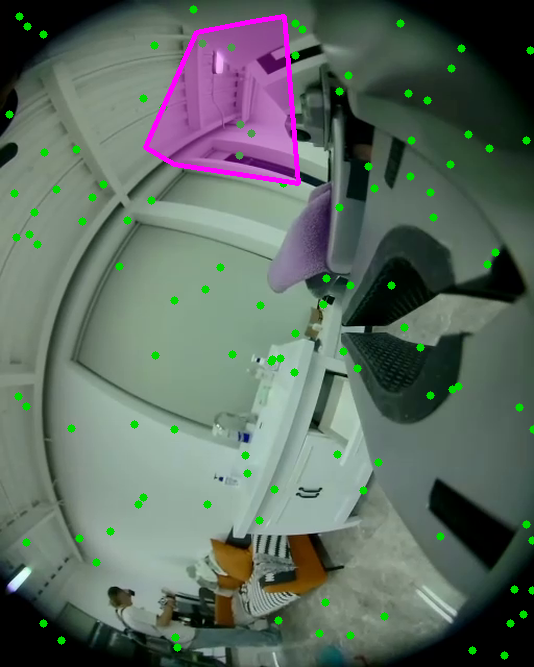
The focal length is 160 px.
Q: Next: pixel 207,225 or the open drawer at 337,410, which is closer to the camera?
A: The open drawer at 337,410
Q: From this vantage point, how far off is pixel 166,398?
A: 41.9 inches
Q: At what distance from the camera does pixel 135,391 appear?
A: 40.4 inches
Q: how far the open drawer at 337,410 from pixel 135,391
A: 57.0 inches
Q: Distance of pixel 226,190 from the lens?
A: 57.9 inches
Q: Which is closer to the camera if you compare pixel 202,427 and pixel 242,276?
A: Pixel 202,427
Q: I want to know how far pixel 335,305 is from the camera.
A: 47.4 inches
